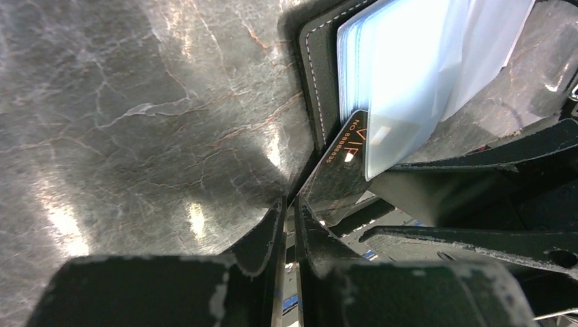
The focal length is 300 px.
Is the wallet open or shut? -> Open
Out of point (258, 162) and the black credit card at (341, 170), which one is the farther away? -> black credit card at (341, 170)
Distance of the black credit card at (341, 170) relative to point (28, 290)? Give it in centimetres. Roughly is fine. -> 13
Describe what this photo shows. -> A dark wallet with pale stitching lies open on a grey, veined surface, with clear plastic sleeves fanned out from it. A black card with orange markings sticks out beside the sleeves, close to the tips of two black gripper fingers. More dark objects fill the right side of the view.
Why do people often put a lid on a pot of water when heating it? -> The lid traps heat, so the water boils sooner.
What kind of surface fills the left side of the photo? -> A shiny grey marble-look surface
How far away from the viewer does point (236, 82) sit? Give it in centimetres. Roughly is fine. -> 9
